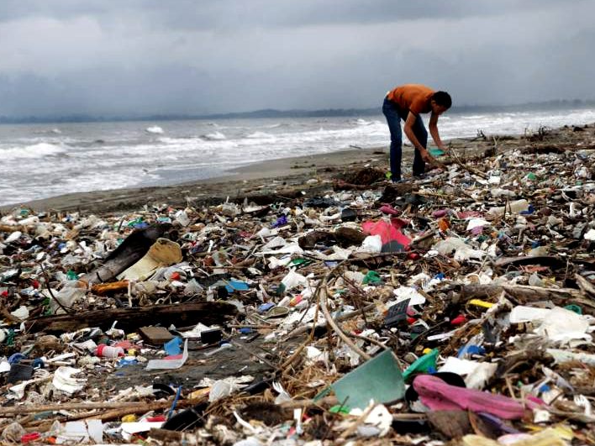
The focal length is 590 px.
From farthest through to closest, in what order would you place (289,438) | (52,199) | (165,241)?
(52,199)
(165,241)
(289,438)

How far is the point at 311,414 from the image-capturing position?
2.37 m

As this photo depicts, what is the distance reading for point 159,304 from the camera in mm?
4486

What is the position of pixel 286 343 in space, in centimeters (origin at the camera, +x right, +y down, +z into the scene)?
(-6, 72, 348)

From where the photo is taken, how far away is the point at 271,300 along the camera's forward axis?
14.7 feet

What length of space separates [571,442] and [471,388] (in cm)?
45

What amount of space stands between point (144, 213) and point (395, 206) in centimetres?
380

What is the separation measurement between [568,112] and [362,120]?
20991 mm

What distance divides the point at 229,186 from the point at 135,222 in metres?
3.64

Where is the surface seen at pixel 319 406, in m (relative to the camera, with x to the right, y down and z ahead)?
(0.09, 0.74, 2.37)

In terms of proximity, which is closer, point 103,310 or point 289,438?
point 289,438

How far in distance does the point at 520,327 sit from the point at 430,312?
0.63 m

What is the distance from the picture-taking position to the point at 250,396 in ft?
8.83

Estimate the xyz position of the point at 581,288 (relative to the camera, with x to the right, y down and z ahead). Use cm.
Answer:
(151, 35, 311)

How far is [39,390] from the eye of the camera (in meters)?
3.37

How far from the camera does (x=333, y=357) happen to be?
300 centimetres

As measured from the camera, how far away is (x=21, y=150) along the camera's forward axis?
27.2 metres

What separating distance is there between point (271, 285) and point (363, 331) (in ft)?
5.26

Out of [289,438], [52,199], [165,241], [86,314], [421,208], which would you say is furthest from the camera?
[52,199]

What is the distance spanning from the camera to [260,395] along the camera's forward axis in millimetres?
2732

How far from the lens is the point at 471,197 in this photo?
6858mm

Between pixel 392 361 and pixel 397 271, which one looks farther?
pixel 397 271

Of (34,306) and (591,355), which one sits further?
(34,306)
